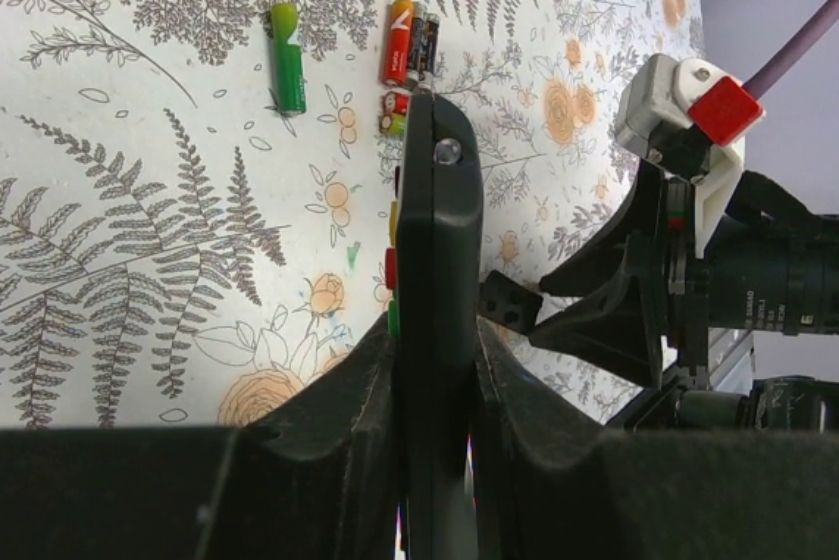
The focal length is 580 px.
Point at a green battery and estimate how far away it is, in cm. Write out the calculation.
Location: (288, 69)
Edge pixels: (283, 3), (292, 114)
Size in the image = √((292 - 283)² + (114 - 3)²) = 111 px
Actual size ≈ 4.4 cm
Depth = focal length · actual size / size in the image = 580 · 4.4 / 111 = 23.0 cm
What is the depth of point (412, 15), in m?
0.284
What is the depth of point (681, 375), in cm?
56.0
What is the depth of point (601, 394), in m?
0.437
